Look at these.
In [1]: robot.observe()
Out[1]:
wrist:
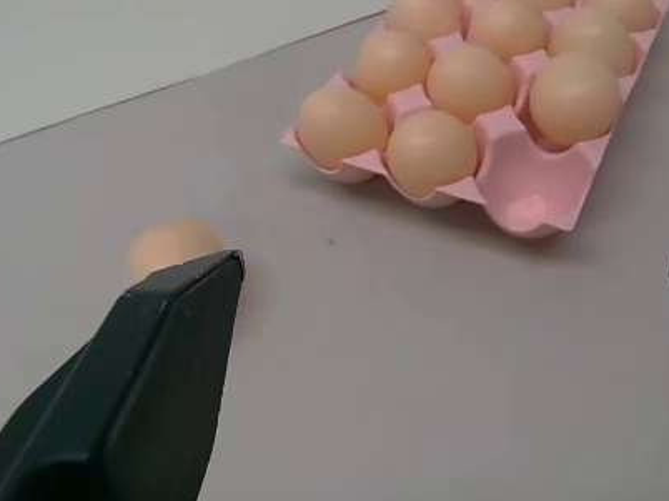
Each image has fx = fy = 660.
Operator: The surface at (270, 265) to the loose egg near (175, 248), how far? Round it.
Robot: Roughly 2 in.
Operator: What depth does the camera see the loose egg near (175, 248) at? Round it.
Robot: It's 10 in away.
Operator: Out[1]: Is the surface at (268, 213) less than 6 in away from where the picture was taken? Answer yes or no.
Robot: No.
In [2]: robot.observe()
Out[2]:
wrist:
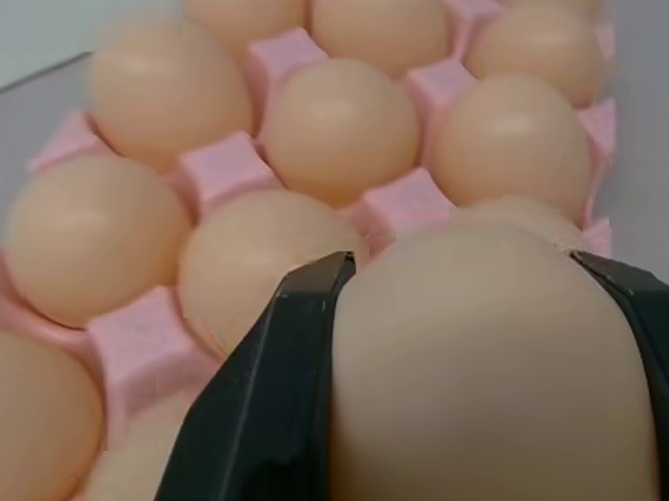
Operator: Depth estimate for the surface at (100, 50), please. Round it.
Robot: It's about 7 in away.
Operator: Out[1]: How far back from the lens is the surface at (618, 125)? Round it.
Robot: 13 in from the camera.
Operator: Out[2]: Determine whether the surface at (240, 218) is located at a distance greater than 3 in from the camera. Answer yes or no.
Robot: Yes.
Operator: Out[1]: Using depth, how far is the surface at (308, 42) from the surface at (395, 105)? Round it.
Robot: That's roughly 5 in.
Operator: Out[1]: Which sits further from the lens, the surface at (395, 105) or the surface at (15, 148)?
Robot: The surface at (15, 148) is further away.
